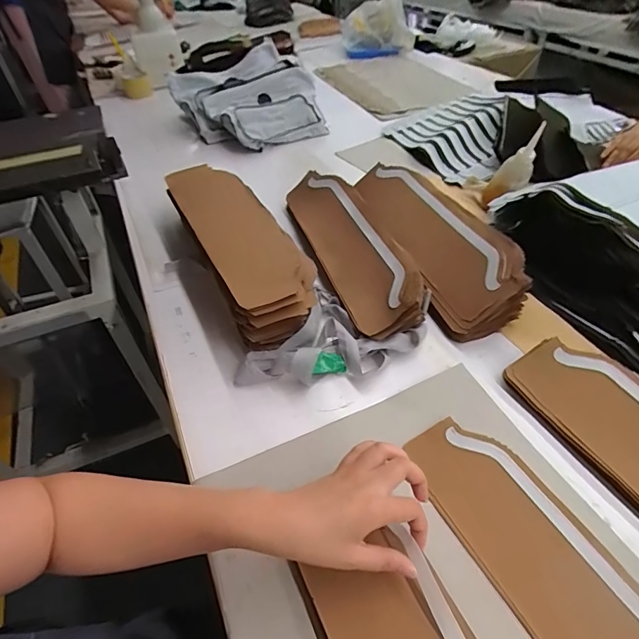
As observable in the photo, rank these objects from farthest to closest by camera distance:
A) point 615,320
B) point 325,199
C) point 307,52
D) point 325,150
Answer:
point 307,52 > point 325,150 > point 325,199 > point 615,320

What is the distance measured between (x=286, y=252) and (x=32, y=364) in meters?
1.072

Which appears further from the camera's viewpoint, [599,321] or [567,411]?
[599,321]

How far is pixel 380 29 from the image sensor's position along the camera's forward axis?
1616 mm

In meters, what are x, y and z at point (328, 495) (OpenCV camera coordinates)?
(0.008, 0.151, 0.352)

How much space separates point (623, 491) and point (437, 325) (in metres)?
0.281

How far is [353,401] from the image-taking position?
1.697 ft

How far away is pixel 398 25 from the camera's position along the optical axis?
62.31 inches

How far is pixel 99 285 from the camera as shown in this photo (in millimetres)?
834

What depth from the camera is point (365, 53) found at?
4.959ft

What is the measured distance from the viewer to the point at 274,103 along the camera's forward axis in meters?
1.064

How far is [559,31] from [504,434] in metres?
2.595

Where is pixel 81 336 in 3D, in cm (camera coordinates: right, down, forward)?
(-70.7, 4.9, 121.7)

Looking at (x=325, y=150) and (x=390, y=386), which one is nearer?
(x=390, y=386)

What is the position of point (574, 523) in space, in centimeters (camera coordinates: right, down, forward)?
(25.2, 20.2, 40.5)

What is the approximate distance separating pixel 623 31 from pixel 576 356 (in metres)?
2.149

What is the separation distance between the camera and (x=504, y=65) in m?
1.676

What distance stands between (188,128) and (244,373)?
91.1 cm

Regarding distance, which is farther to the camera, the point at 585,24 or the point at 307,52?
the point at 585,24

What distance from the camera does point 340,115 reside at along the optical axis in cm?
113.5

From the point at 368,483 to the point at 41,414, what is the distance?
111.6 centimetres

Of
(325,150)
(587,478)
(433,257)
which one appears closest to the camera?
(587,478)

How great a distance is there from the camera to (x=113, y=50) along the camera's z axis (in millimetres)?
1278
